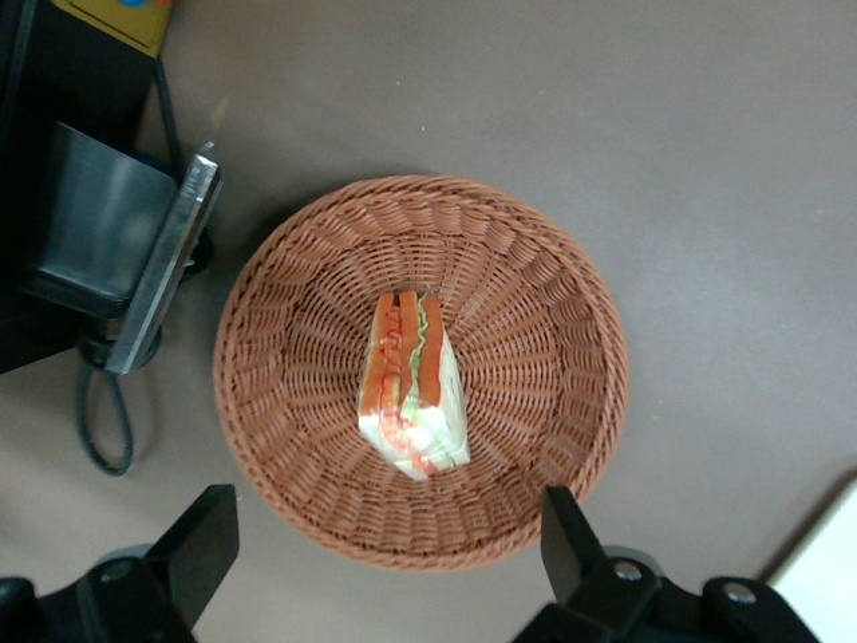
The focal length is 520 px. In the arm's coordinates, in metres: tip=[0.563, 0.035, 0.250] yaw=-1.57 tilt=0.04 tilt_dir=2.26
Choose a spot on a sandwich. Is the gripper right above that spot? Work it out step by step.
Sandwich: at (414, 386)
Going straight down, the gripper lands at: (418, 369)
Gap right in the picture ≈ -0.002 m
Gap up in the picture ≈ -0.007 m
Picture right, in the arm's axes = (cos(yaw), sin(yaw)) = (cos(-1.57), sin(-1.57)) = (0.001, -1.000)
Picture up, in the arm's axes = (-sin(yaw), cos(yaw)) = (1.000, 0.001)
Move = gap right × picture right + gap up × picture up = -0.002 × (0.001, -1.000) + (-0.007) × (1.000, 0.001) = (-0.007, 0.002) m
Target = tip + move = (0.563, 0.035) + (-0.007, 0.002) = (0.556, 0.037) m
Distance to move = √((-0.007)² + 0.002²) = 0.007 m
Lined up (within 0.02 m)? 0.007 < 0.02, so yes
